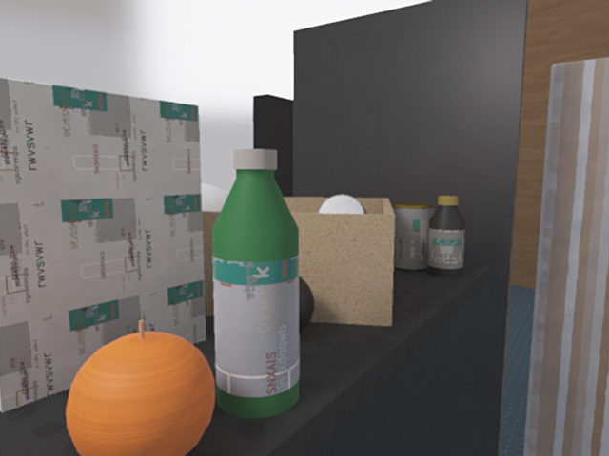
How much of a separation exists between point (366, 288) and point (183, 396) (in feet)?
0.895

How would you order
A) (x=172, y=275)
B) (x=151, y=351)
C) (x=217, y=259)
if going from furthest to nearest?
(x=172, y=275) → (x=217, y=259) → (x=151, y=351)

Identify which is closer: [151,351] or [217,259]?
[151,351]

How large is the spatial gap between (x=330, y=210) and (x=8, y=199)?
363 millimetres

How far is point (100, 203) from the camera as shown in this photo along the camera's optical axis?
0.338 meters

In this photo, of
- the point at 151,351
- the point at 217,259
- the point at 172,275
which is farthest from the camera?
the point at 172,275

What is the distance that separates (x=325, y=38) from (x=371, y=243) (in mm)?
777

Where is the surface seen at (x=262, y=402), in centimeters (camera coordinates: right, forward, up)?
(-2.8, 29.1, -11.7)

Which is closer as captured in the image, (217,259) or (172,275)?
(217,259)

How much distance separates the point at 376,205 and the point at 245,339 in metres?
0.492

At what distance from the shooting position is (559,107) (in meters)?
1.190

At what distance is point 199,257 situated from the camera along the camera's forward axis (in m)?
0.413

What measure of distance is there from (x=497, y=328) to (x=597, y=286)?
0.494 m

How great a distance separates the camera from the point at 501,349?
905 millimetres

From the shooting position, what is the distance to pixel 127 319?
0.363 m

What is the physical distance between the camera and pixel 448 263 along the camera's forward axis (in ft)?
2.198

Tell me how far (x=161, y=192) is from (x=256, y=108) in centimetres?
227.0

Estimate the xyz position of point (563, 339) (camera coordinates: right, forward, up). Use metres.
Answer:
(0.755, 1.246, -0.326)

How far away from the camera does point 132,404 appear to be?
0.212m

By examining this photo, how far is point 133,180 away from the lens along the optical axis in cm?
35.7

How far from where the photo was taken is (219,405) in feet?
1.004

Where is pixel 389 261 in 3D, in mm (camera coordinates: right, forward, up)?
(90, 455, -36)
